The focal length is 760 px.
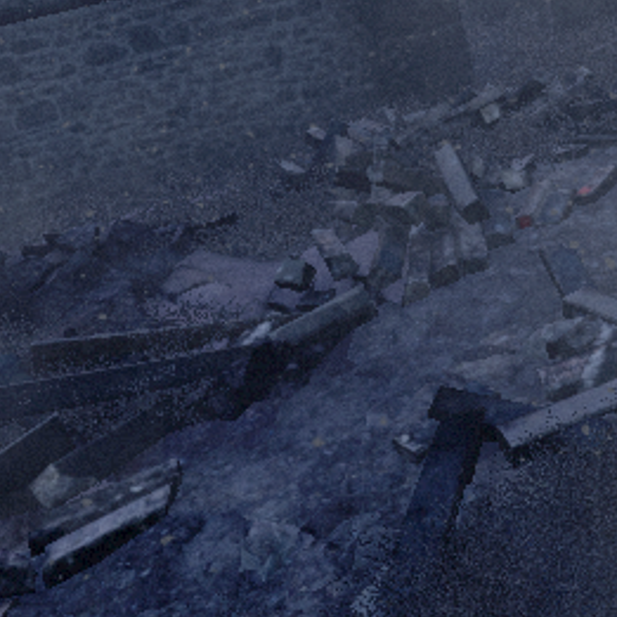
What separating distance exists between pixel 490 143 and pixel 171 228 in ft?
11.7

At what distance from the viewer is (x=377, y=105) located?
11.3m

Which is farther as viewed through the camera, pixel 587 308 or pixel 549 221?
pixel 549 221

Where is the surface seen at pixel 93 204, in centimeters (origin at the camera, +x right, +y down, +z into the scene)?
(-262, -141, 1046)

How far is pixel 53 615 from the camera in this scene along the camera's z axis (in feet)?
14.3

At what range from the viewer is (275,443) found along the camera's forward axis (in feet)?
16.6

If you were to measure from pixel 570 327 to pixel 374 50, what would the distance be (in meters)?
7.38

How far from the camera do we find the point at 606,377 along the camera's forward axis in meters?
4.16

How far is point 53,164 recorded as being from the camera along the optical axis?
432 inches

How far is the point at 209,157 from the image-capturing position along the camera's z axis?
11.2 m

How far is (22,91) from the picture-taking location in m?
10.6

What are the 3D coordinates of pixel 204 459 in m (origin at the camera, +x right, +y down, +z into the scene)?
(-0.58, 0.91, 5.20)

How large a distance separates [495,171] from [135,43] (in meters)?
5.40

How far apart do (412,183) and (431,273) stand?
127 cm

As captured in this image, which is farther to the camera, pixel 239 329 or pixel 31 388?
pixel 239 329

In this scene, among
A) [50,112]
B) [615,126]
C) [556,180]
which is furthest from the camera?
[50,112]

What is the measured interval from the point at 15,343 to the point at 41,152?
15.3ft

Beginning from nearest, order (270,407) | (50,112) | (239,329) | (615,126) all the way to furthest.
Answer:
(270,407) < (239,329) < (615,126) < (50,112)

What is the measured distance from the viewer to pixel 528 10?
53.3 ft

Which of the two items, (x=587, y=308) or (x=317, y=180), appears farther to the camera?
(x=317, y=180)

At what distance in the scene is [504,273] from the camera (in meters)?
6.00

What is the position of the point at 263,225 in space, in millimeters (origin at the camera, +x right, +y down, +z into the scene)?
(-389, -864, 7823)

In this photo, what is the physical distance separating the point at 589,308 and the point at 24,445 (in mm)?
3493
